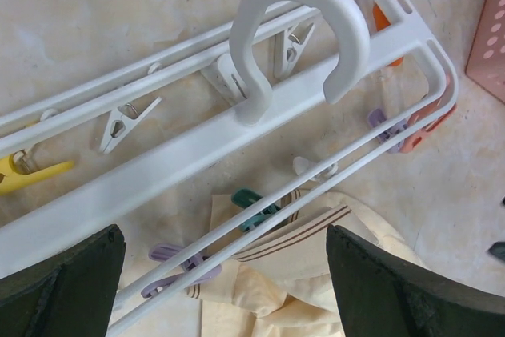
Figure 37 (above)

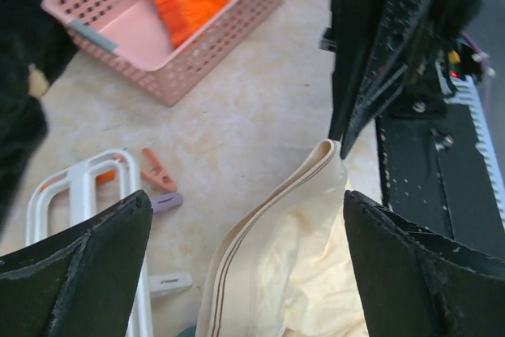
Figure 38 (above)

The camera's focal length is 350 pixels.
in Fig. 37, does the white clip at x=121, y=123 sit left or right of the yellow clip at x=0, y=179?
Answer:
Right
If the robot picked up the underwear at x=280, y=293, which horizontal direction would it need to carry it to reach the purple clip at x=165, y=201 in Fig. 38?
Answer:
Left
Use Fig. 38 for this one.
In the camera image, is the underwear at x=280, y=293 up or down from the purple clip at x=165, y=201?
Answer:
Down
